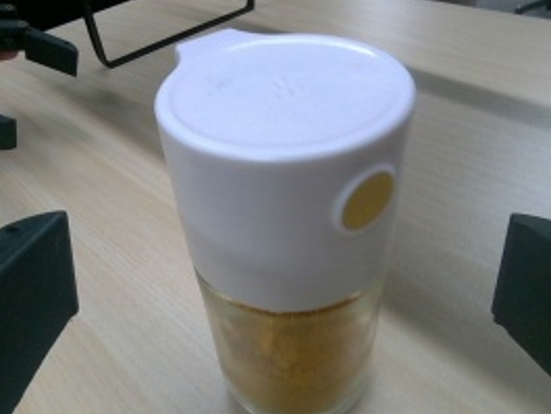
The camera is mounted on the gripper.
Prompt: Determine the distance from the surface at (71, 215) to the surface at (437, 9). Report lengths in cm. Round it. Return JSON.
Response: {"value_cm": 46}

Prompt: Determine the distance from the surface at (283, 354) to the surface at (468, 346). Report lengths in cm. Round it. Return JSON.
Response: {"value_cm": 11}

Prompt: Determine the distance from the surface at (466, 296) to the surface at (271, 408). Report lengths in cm. Round it. Return JSON.
Response: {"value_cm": 12}

Prompt: The surface at (283, 354) or the surface at (271, 408): which one is nearer the camera? Return JSON.
Response: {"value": "surface at (283, 354)"}

Prompt: Please report the distance between the lens and the surface at (71, 215). Report lengths in cm. Round it. Return JSON.
Response: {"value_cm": 29}

Prompt: please estimate depth for the surface at (437, 9)
Report lengths in cm. Round it. Return JSON.
Response: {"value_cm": 53}

Prompt: The surface at (161, 198) — depth in cm? Round it. Return JSON.
Response: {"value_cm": 30}

